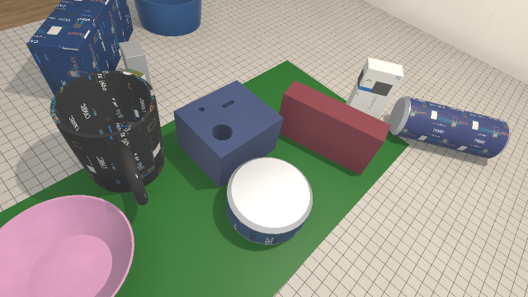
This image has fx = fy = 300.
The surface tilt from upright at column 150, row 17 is 4 deg.
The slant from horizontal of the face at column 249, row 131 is 0 deg.
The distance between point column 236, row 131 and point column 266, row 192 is 7 cm.
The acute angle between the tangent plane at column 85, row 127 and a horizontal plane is 88 deg.
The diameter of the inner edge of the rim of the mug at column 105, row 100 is 8 cm.
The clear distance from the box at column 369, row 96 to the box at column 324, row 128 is 4 cm.
